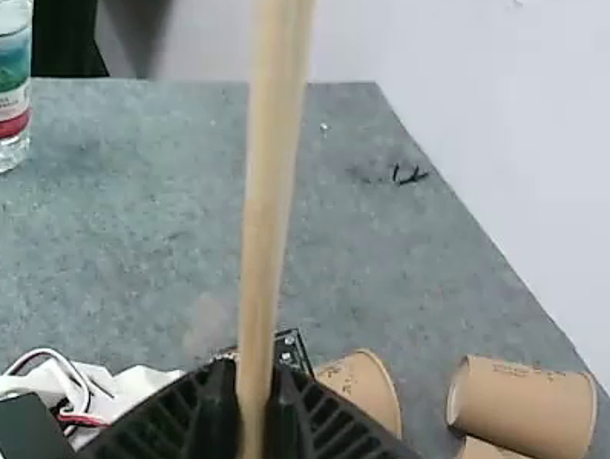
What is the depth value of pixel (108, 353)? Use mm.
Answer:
About 477 mm
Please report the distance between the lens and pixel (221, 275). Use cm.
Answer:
About 56.1 cm
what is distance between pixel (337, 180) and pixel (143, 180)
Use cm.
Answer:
About 19.8 cm
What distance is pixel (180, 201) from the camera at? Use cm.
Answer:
About 60.7 cm
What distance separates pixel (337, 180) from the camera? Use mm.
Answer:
About 702 mm
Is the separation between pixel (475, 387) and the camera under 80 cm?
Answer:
Yes
